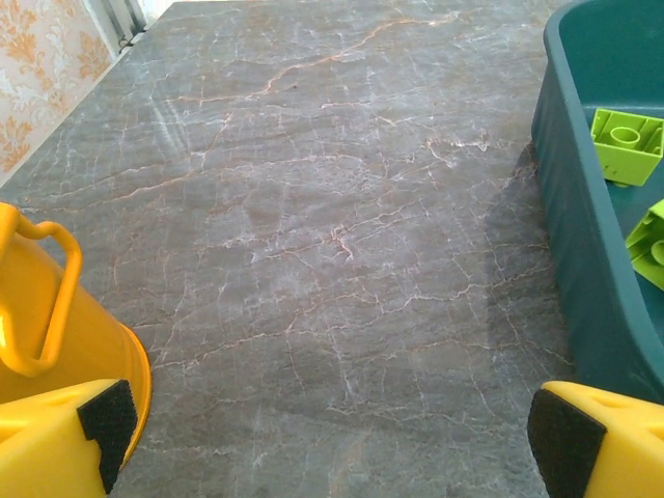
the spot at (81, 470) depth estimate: 75 mm
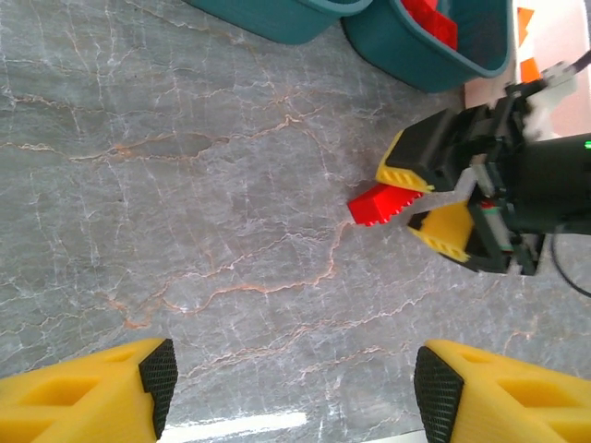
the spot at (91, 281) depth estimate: 199 mm
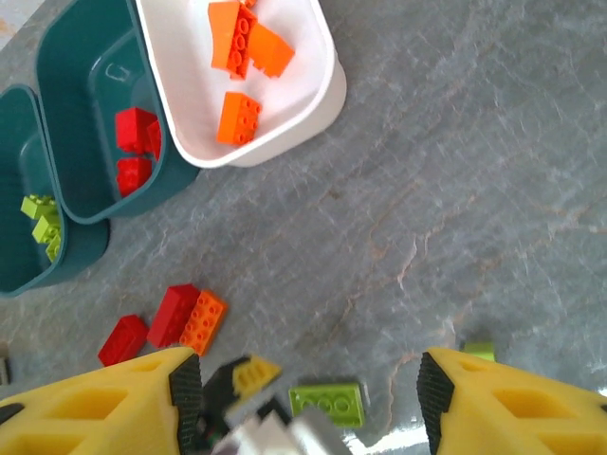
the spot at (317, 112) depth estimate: 284 mm
